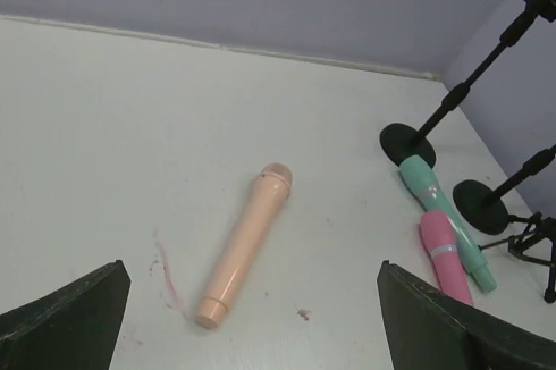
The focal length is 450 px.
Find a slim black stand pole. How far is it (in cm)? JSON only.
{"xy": [541, 229], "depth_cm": 67.1}
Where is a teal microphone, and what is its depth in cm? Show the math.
Location: (420, 179)
Edges: (406, 159), (495, 287)
Size in the image = sqrt((495 - 406)^2 + (287 - 159)^2) = 156 px
Physical size ≈ 23.5 cm
Distance = focal length * physical size / size in the image = 450 * 23.5 / 156 = 67.8 cm
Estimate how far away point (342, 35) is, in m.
0.84
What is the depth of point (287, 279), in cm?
53.2
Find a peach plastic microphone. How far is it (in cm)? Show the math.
Location: (271, 185)
Edges: (229, 239), (257, 252)
Size in the image = sqrt((257 - 229)^2 + (252 - 239)^2) = 31 px
Physical size ≈ 3.5 cm
Distance = focal length * physical size / size in the image = 450 * 3.5 / 31 = 50.8 cm
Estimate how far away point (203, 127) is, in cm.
62.2
